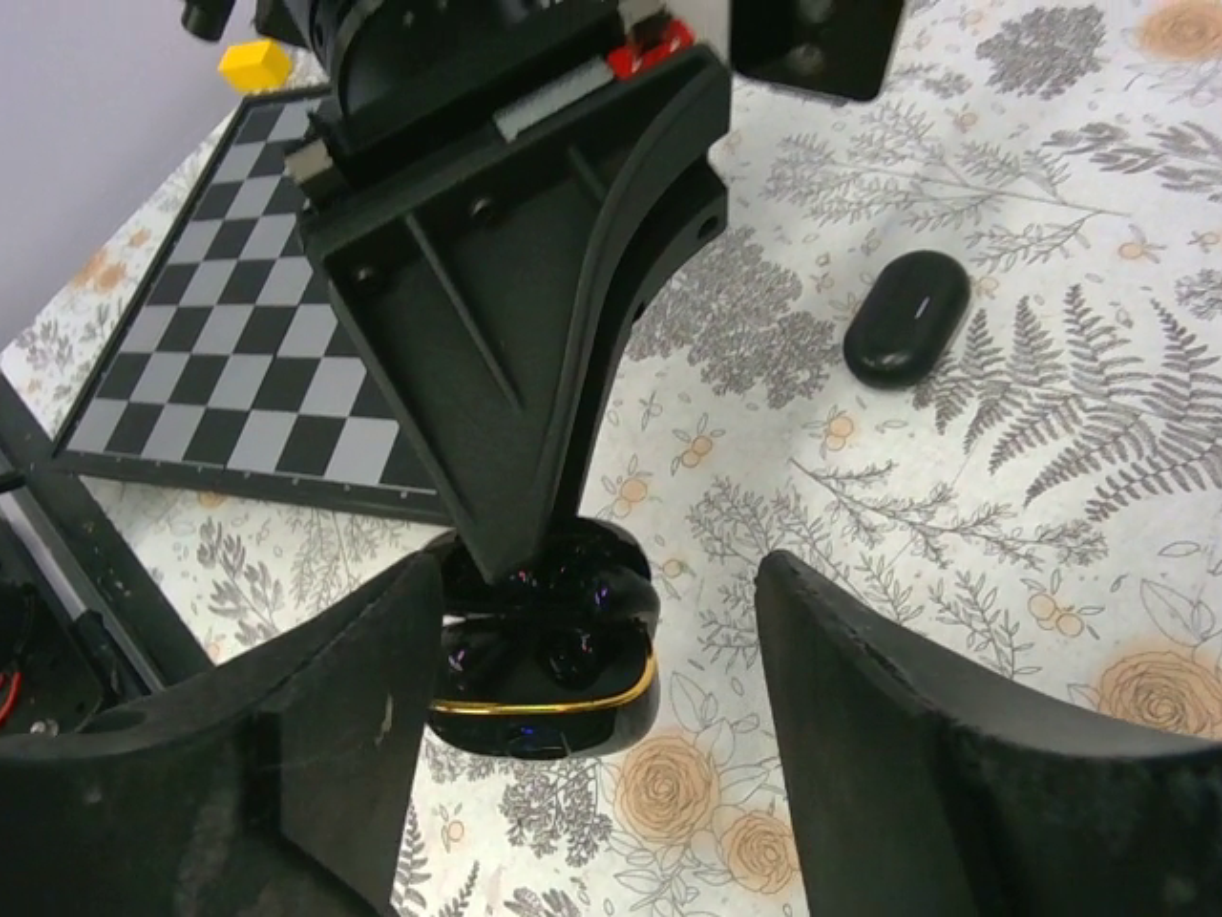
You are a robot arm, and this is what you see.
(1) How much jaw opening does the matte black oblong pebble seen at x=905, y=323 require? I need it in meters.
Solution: About 0.039 m across.
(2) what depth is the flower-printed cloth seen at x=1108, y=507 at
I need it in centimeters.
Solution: Depth: 30.1 cm.
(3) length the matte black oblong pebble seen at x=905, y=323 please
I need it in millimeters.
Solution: About 64 mm.
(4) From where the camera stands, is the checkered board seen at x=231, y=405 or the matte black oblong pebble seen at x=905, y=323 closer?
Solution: The matte black oblong pebble is in front.
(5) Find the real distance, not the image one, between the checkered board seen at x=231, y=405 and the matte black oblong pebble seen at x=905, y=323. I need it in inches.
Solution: 14.3 in
